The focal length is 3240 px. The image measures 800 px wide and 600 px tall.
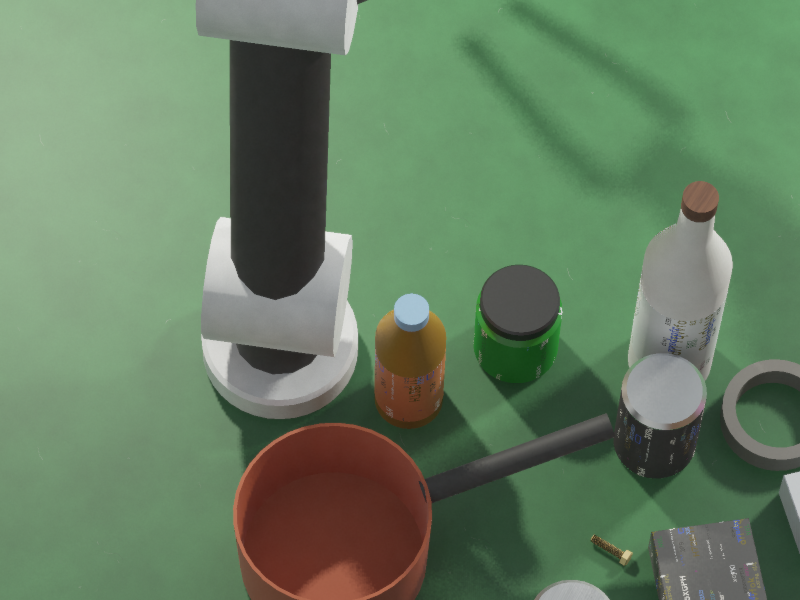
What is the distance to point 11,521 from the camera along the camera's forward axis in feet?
9.38

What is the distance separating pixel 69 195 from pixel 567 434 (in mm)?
553

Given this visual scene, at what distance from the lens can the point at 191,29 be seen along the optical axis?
3097mm

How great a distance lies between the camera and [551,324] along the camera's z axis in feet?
9.36

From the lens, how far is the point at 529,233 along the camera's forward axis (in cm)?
299.8

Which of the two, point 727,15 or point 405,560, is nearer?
point 405,560

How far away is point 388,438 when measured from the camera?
2.79 metres

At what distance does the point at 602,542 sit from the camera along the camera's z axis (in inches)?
112.00

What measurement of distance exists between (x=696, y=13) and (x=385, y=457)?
1.922ft

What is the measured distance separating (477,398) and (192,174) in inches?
13.80

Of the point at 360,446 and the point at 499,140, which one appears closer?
the point at 360,446

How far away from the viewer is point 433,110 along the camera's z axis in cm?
305.8

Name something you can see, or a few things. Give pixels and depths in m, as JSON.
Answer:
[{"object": "bottle", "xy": [409, 364], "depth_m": 2.794}, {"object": "jar", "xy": [517, 324], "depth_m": 2.845}]

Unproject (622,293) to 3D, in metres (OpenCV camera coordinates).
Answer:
(0.204, -0.006, 2.970)

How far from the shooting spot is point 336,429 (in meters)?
2.81

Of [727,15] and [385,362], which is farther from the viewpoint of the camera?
[727,15]

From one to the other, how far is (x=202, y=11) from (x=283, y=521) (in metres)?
0.56

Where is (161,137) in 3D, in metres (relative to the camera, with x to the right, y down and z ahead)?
(-0.224, -0.153, 3.041)
